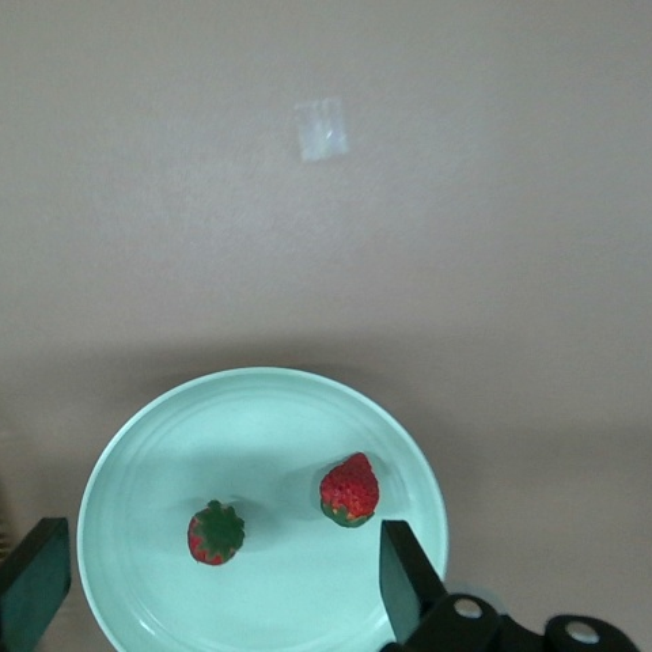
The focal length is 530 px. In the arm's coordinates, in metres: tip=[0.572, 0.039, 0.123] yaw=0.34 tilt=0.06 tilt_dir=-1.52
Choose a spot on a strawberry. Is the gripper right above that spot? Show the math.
Strawberry: at (351, 488)
Going straight down, the gripper lands at: (244, 412)
Error right in the picture ≈ 0.055 m
Error up in the picture ≈ -0.035 m
Picture right, in the arm's axes = (cos(yaw), sin(yaw)) = (cos(0.34), sin(0.34)) = (0.943, 0.333)
Picture up, in the arm's axes = (-sin(yaw), cos(yaw)) = (-0.333, 0.943)
Move = error right × picture right + error up × picture up = 0.055 × (0.943, 0.333) + (-0.035) × (-0.333, 0.943) = (0.064, -0.015) m
Target = tip + move = (0.572, 0.039) + (0.064, -0.015) = (0.636, 0.024) m
Length of the move = √(0.064² + (-0.015)²) = 0.066 m
Lined up (within 0.02 m)? 0.066 ≥ 0.02, so no
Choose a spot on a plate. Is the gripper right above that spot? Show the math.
Plate: at (250, 438)
Going straight down, the gripper lands at: (244, 412)
Error right in the picture ≈ 0.002 m
Error up in the picture ≈ -0.015 m
Picture right, in the arm's axes = (cos(yaw), sin(yaw)) = (cos(0.34), sin(0.34)) = (0.943, 0.333)
Picture up, in the arm's axes = (-sin(yaw), cos(yaw)) = (-0.333, 0.943)
Move = error right × picture right + error up × picture up = 0.002 × (0.943, 0.333) + (-0.015) × (-0.333, 0.943) = (0.007, -0.013) m
Target = tip + move = (0.572, 0.039) + (0.007, -0.013) = (0.579, 0.026) m
Length of the move = √(0.007² + (-0.013)²) = 0.015 m
Lined up (within 0.02 m)? 0.015 < 0.02, so yes
